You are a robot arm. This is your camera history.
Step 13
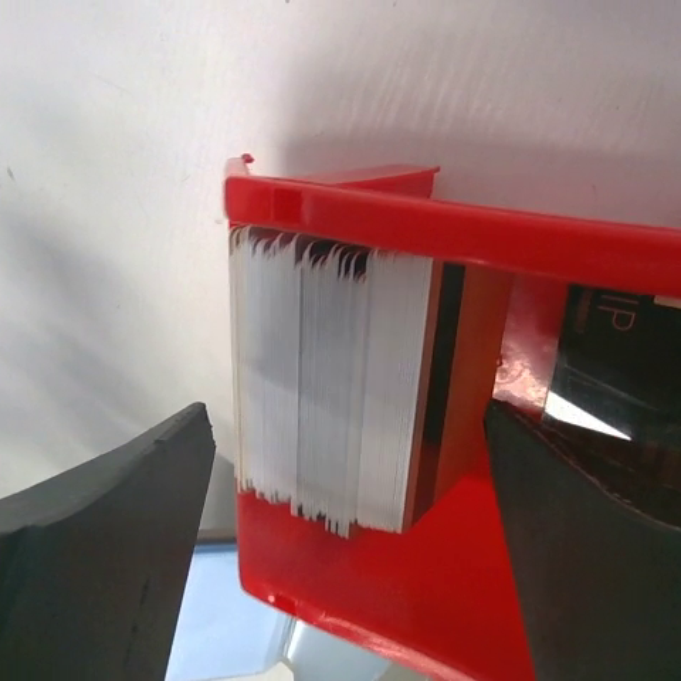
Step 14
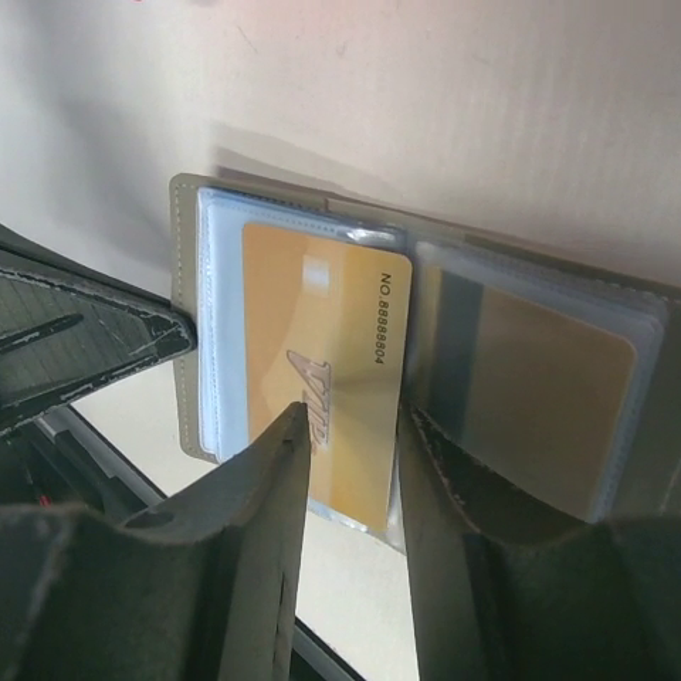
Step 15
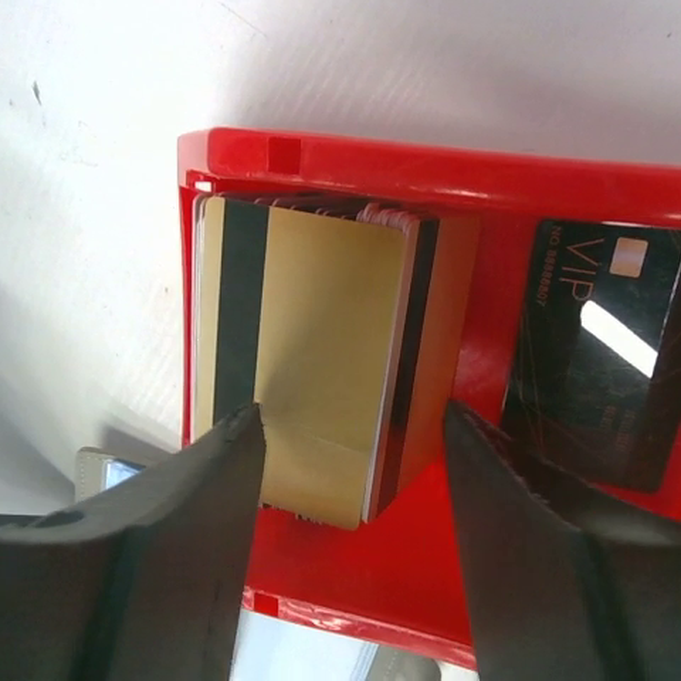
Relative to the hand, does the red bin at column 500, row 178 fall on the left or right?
right
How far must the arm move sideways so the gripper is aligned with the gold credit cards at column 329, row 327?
0.005 meters left
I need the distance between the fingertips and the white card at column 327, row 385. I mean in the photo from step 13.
0.010 meters
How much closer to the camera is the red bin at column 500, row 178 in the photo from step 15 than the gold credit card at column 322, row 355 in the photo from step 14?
0.055 meters
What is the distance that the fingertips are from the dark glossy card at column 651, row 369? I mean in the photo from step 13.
0.079 meters
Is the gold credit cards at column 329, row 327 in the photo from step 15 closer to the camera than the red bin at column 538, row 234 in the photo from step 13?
no
